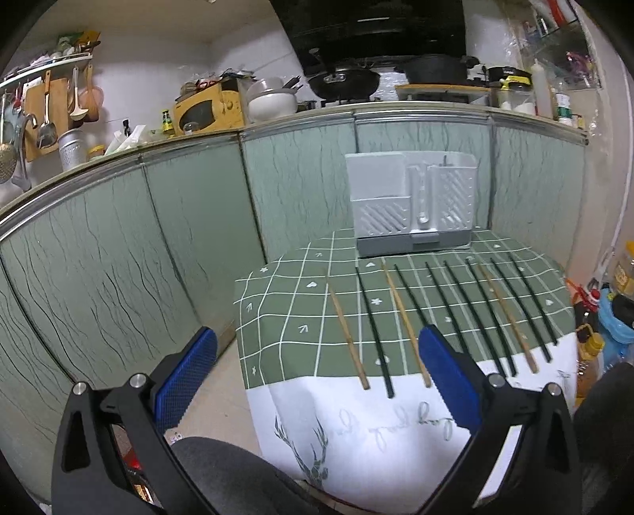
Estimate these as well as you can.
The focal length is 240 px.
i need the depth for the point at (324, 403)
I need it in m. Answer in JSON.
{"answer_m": 0.210}
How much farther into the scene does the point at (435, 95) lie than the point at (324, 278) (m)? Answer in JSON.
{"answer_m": 0.349}
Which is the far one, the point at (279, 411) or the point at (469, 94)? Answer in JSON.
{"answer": "point at (469, 94)"}
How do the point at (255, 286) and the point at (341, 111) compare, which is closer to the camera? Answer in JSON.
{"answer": "point at (255, 286)"}
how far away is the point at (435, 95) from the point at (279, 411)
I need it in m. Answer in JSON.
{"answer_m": 1.149}
